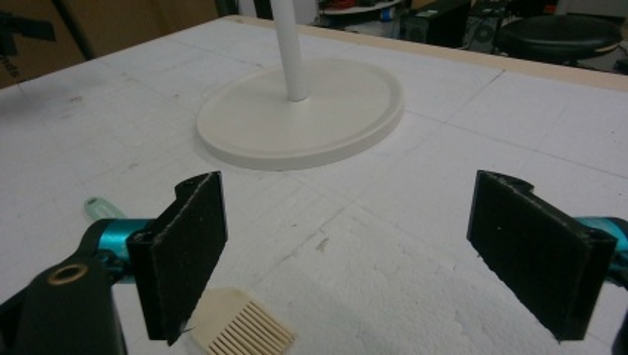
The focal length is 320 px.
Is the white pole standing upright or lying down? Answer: The white pole is standing upright on its round base.
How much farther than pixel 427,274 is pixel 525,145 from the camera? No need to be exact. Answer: 7cm
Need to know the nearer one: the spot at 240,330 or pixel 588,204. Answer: the spot at 240,330
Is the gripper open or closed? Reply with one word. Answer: Open
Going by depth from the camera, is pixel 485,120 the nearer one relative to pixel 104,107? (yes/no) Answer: yes
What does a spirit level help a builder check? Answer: Whether a surface is level or plumb
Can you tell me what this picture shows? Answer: Two black gripper pads with teal parts reach over a white tabletop that holds a pale comb-like object with teeth and a white pole on a round base.
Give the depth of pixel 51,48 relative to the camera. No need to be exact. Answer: 156cm
